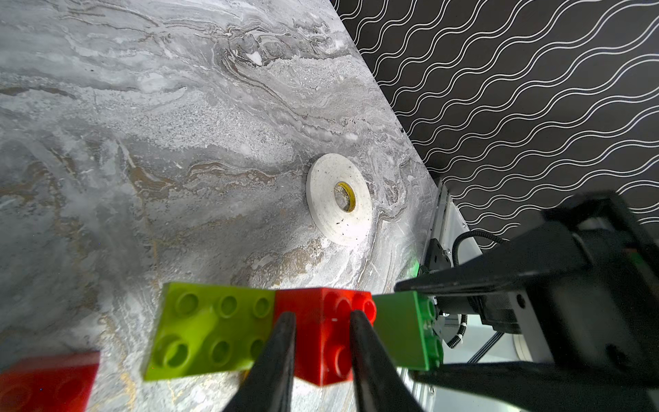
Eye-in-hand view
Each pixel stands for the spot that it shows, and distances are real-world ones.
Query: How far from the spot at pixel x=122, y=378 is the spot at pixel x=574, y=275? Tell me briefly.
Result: Approximately 250 mm.
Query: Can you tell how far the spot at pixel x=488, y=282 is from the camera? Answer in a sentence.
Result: It's 109 mm away.
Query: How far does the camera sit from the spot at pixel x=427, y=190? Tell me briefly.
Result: Around 535 mm.
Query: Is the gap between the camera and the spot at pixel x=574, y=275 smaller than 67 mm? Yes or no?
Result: No
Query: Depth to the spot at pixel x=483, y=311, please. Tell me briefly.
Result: Estimated at 324 mm.
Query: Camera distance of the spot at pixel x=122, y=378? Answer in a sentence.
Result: I'd estimate 142 mm.
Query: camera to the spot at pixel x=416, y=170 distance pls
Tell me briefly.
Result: Depth: 523 mm.
